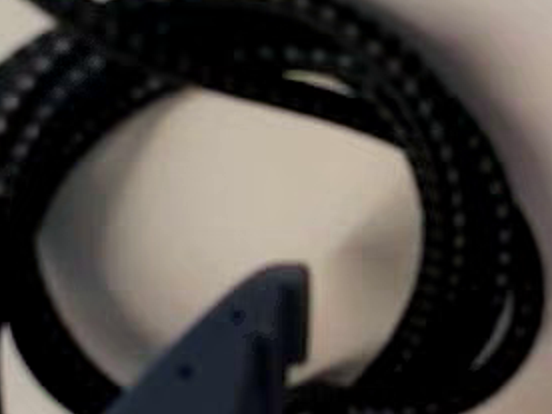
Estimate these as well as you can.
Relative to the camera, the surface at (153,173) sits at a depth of 18.5 centimeters.
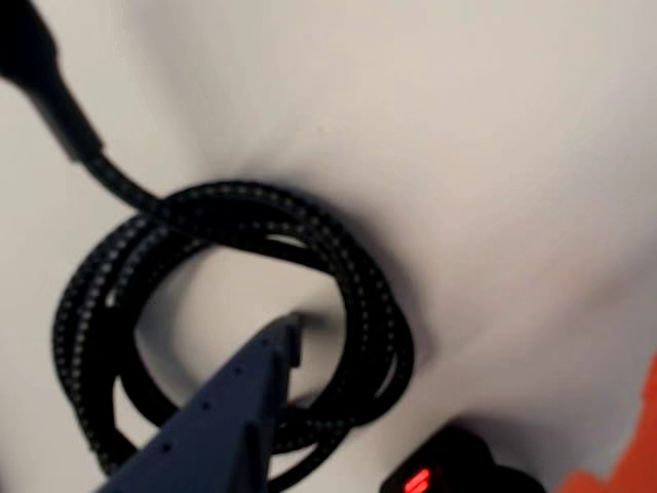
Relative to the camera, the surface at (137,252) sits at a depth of 16.1 centimeters.
